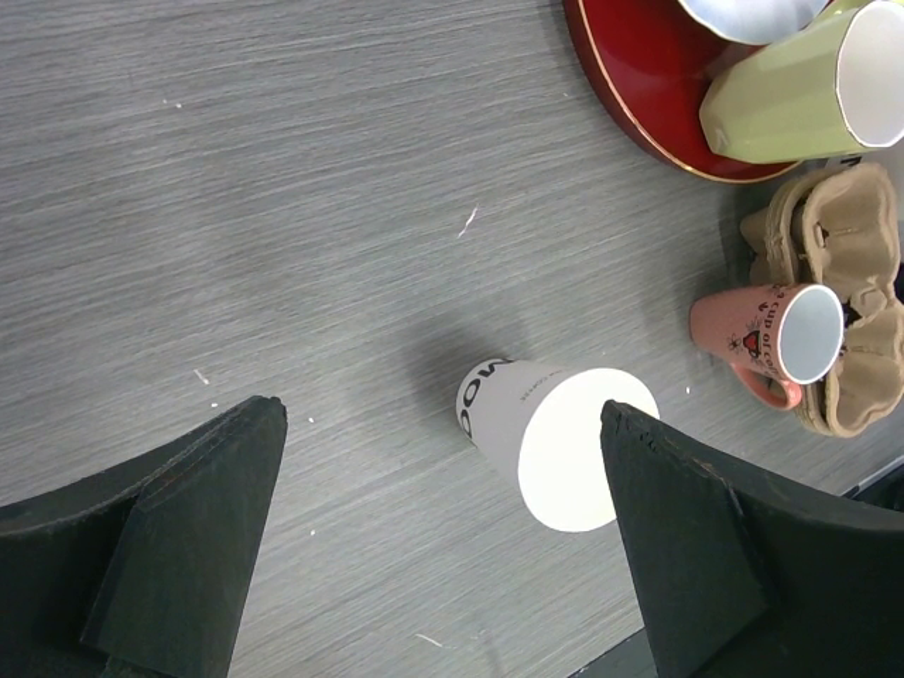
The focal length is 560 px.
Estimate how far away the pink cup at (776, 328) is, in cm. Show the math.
Physical span: about 8.6 cm
Edge pixels: (732, 289), (827, 372)
Span in the image = sqrt((827 - 732)^2 + (372 - 289)^2) = 126 px
Depth = focal length * physical span / span in the image = 560 * 8.6 / 126 = 38.2 cm
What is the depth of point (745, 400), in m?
0.49
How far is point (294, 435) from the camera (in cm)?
33.4
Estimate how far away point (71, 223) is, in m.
0.28
